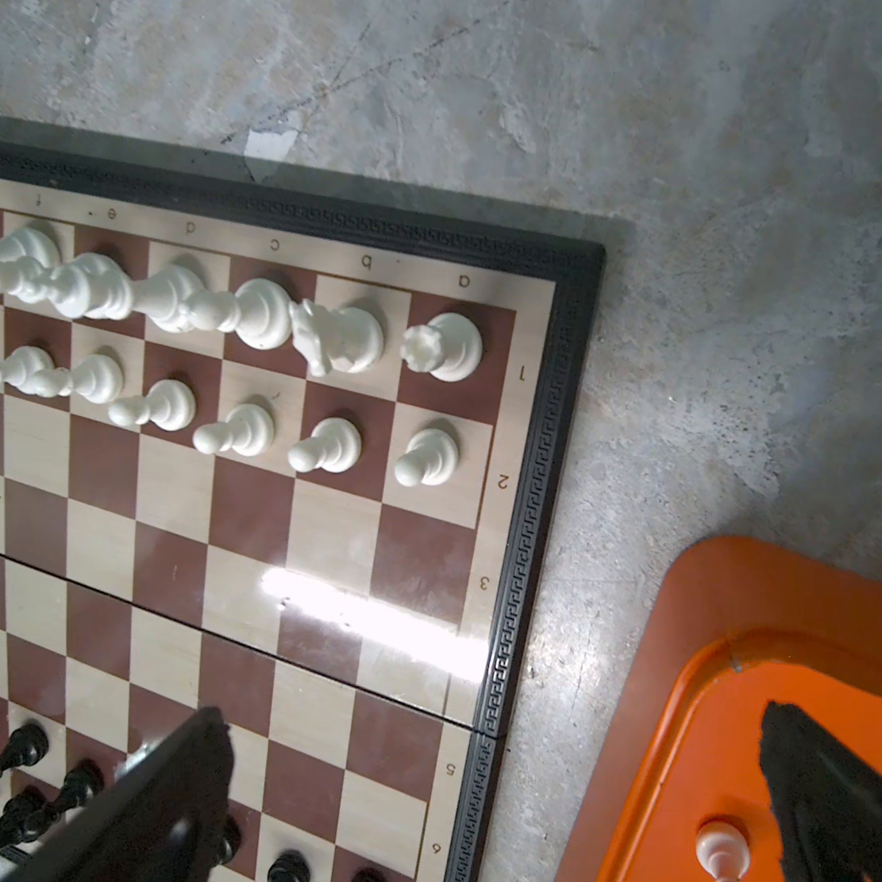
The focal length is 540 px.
To find the board seen at column 113, row 578 in a copy of this photo rotated 180 degrees, should you look on the right or left?
=> right
Which side of the gripper, right or left, faces away from the white pawn seen at column 330, row 452 in the camera image?
=> right
Suppose a fan blew on the board seen at column 113, row 578 from the side that faces the centre of the picture. Which way would it get pushed, right or left?
=> left
